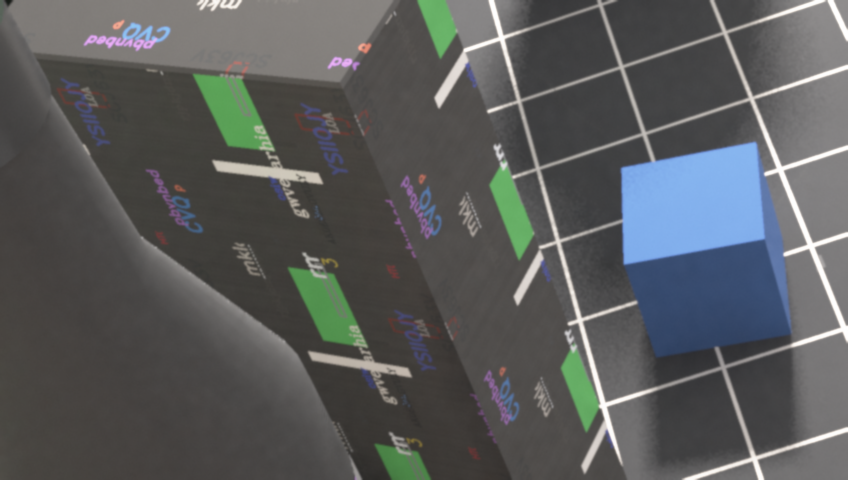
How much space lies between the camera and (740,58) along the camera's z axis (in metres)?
0.628

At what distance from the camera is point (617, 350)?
56.4cm

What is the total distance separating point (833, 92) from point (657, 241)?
0.096 m

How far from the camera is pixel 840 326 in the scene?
0.548 metres

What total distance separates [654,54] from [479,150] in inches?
7.79

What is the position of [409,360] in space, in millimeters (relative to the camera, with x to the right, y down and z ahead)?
(-3, 25, 465)

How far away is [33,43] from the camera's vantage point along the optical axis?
445mm

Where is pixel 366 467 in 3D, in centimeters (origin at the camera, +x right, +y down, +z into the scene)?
(-1.3, 5.1, 50.6)

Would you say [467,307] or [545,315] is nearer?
[467,307]

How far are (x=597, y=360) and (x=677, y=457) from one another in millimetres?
40

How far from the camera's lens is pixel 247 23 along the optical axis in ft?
1.406

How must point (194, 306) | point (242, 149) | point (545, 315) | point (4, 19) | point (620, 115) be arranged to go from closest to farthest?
point (4, 19), point (194, 306), point (242, 149), point (545, 315), point (620, 115)

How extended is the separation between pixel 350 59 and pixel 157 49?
43 millimetres

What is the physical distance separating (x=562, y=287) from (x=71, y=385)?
0.249m

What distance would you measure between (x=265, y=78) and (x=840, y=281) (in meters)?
0.198

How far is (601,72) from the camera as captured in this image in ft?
2.105

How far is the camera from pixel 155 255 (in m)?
0.366

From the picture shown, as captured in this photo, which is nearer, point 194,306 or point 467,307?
point 194,306

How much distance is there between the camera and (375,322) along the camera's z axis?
46.0 cm

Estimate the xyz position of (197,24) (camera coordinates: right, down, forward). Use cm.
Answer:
(-4.3, -4.1, 43.3)

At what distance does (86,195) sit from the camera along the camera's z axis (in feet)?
1.131

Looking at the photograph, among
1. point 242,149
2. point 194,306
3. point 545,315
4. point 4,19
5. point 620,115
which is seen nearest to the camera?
point 4,19
